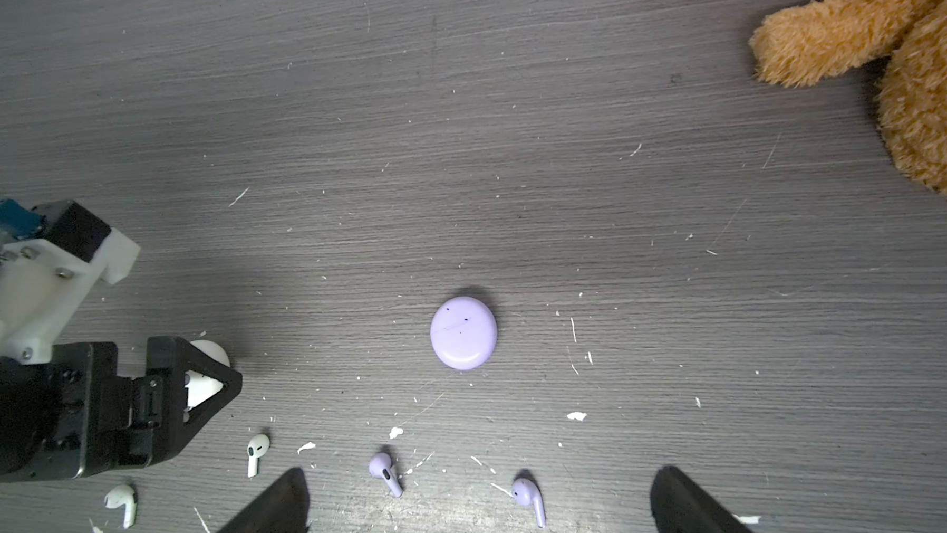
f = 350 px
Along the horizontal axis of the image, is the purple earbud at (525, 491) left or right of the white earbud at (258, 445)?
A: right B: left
A
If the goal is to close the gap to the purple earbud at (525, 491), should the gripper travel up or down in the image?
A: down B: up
A
